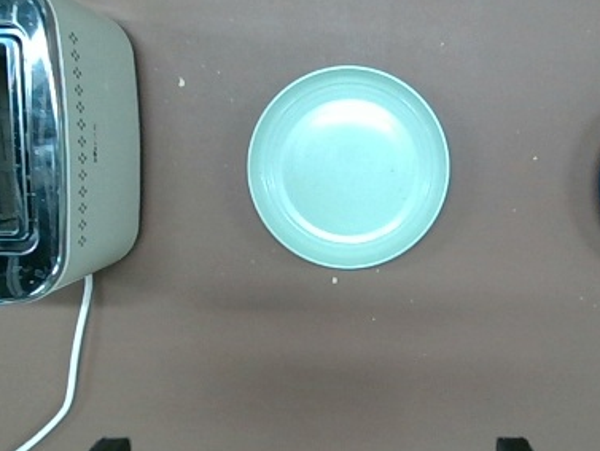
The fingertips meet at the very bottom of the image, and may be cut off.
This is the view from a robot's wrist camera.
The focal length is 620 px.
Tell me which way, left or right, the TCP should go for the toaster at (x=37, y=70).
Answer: Left
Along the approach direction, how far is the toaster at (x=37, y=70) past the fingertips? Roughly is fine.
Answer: 29 cm
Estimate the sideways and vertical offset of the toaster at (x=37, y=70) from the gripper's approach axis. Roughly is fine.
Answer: Left by 22 cm and up by 14 cm
